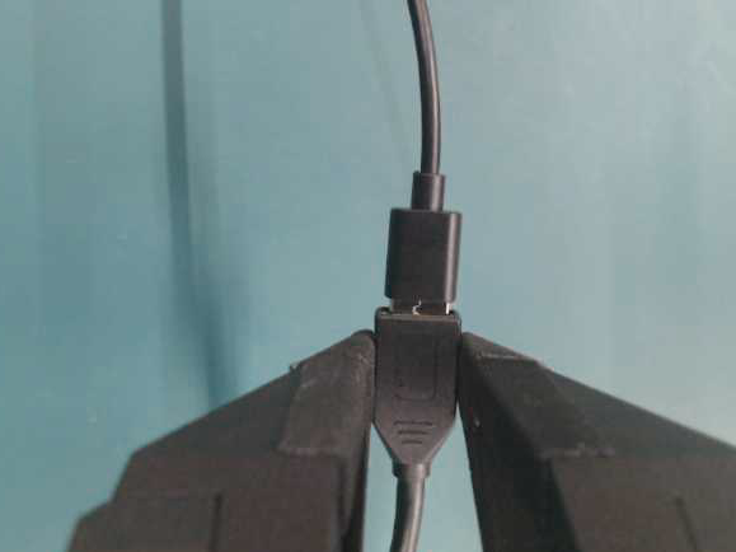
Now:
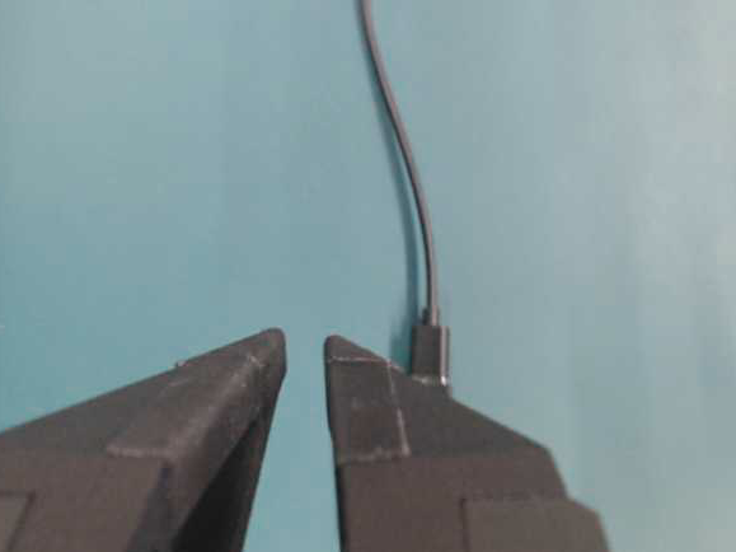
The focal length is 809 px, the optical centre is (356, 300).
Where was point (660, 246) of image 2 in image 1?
[726, 126]
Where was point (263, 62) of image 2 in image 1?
out of view
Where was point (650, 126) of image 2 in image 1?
out of view
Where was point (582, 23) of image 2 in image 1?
out of view
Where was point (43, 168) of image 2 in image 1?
out of view
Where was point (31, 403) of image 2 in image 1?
out of view
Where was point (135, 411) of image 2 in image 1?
on the gripper
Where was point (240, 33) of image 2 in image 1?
out of view
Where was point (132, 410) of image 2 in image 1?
on the gripper
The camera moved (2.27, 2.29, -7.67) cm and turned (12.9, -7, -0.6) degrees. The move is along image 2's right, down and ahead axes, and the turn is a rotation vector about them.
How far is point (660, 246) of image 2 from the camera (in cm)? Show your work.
Same point in image 1: (726, 126)
Lens distortion: small
Corrected for the turn = (726, 126) rotated by (-12.9, 7, 0.6) degrees = (844, 310)
Disparity in x = 844 - 660 = 184 px
Pixels from centre = 844 - 356 = 488 px
Depth = (focal length * move right - pixels from centre * move ahead) / disparity = (809 * 2.27 - 488 * (-7.67)) / 184 = (1836.43 - (-3742.96)) / 184 = 5579.39 / 184 = 30.3 cm
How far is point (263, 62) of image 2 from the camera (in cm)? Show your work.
Same point in image 1: out of view, so can't triangulate
Depth: about 28.9 cm
